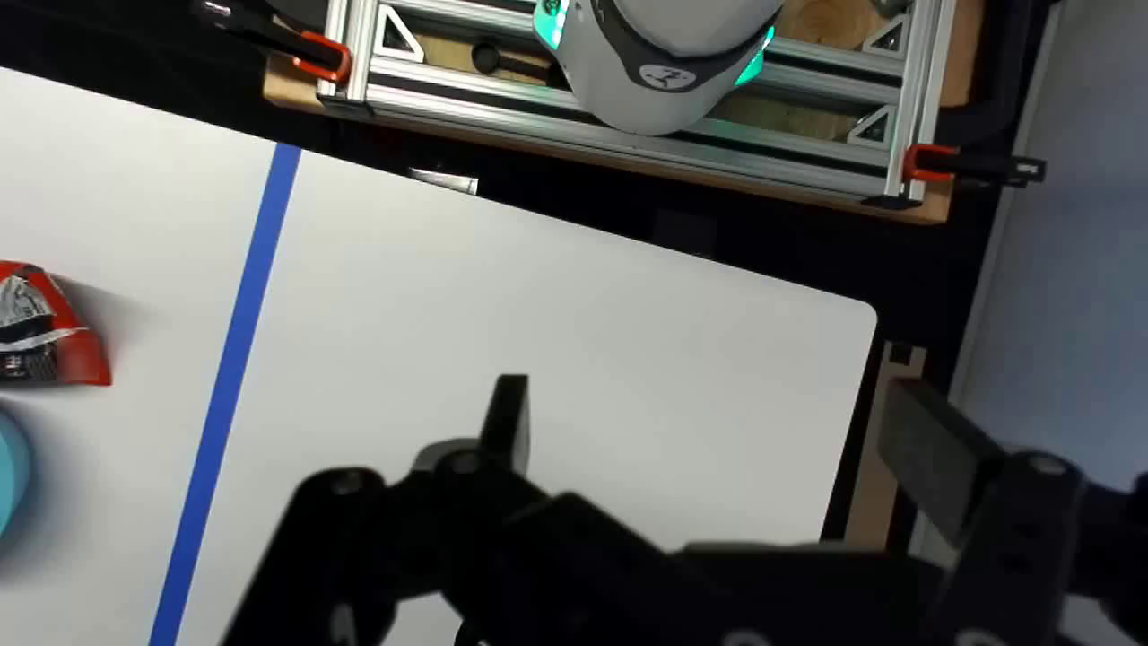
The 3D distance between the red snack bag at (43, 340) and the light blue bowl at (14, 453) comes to 11.0 cm.
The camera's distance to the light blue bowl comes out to 59.3 cm.
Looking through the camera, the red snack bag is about 57.6 cm away.
